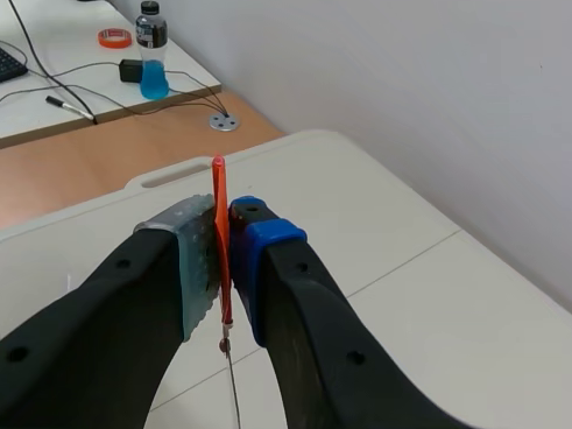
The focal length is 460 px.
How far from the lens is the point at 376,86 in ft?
2.590

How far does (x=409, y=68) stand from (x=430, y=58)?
42 mm

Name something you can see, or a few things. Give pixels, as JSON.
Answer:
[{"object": "thin orange handle", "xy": [219, 188]}]

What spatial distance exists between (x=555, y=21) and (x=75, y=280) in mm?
616

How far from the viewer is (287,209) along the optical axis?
590mm

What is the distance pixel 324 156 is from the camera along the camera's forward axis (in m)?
0.677

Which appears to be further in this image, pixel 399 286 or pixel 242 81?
pixel 242 81

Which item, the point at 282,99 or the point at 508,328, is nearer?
the point at 508,328

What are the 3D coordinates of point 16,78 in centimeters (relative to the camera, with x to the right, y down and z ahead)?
(-65.4, -33.0, 106.9)

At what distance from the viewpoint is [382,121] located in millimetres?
810

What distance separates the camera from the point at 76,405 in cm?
6.8

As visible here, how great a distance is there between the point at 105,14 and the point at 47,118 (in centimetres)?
57.6

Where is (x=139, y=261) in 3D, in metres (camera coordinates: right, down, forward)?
(-0.029, 0.009, 0.090)

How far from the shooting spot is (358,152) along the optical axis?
0.695 m

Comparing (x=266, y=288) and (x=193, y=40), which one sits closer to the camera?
(x=266, y=288)

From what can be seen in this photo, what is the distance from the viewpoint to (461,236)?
59.9cm

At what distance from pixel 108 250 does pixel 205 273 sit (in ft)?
1.385

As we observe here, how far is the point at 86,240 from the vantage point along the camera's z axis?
1.658 feet
